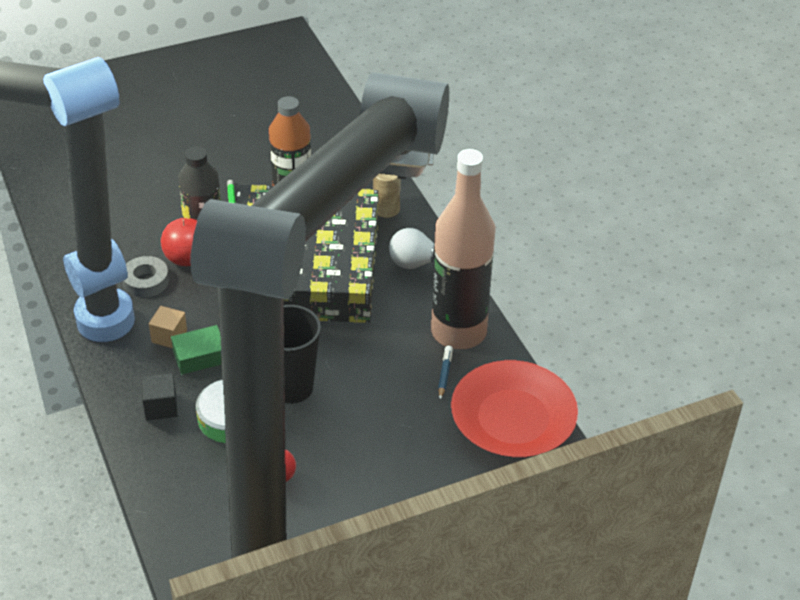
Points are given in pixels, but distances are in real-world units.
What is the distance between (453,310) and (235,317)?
2.272 feet

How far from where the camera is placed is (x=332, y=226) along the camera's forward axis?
1981mm

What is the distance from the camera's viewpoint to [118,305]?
74.43 inches

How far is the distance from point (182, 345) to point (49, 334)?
0.94 metres

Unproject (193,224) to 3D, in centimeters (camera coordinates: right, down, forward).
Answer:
(-28.9, -10.6, 197.3)

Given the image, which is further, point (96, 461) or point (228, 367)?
point (96, 461)

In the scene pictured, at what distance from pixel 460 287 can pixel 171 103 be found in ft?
2.32

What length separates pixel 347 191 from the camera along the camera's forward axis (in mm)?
1262

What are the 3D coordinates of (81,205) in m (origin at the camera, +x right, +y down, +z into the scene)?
(-0.386, -0.115, 1.708)

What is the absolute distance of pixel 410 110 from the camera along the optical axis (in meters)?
1.38

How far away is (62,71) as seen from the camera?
5.104ft

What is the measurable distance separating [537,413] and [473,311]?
0.519 feet

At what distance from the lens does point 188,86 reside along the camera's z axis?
7.559 ft

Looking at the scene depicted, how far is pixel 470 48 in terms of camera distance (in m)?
3.79

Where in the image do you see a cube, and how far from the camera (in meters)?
(159, 396), 1.774 meters

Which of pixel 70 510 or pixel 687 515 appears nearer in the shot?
pixel 687 515

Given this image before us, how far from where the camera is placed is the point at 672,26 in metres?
3.88
